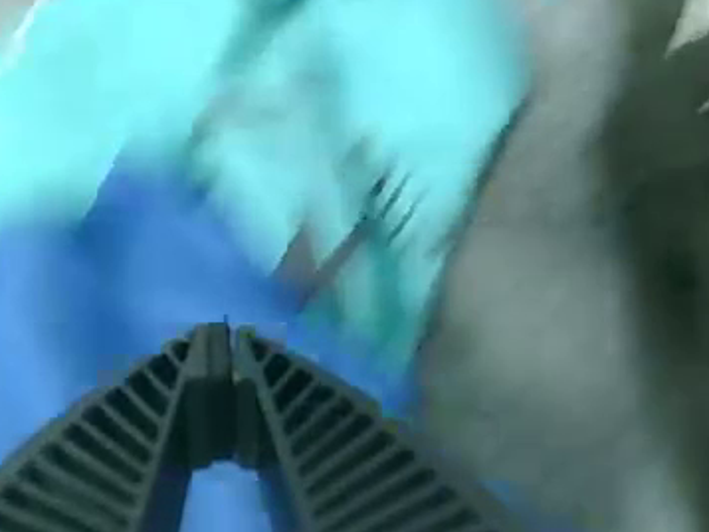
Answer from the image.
Tell me the distance from the camera to the spot at pixel (424,6).
Around 257 mm

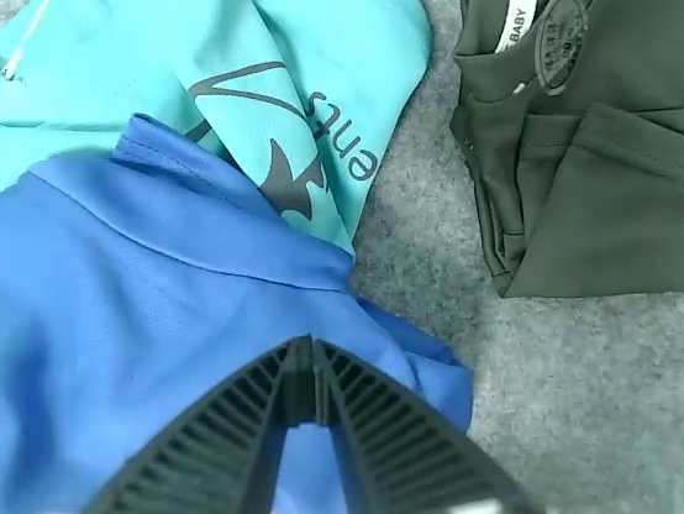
Tell me the distance from the camera to the spot at pixel (1,244).
Around 188 mm

